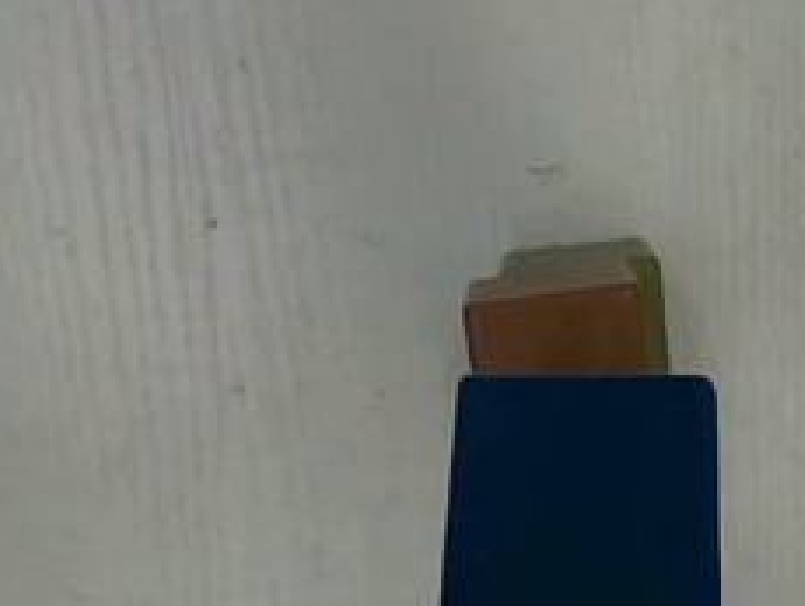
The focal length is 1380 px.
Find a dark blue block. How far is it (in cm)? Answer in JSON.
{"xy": [582, 541], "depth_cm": 13.7}
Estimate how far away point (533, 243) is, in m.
0.28
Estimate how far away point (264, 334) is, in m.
0.28
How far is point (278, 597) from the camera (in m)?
0.30
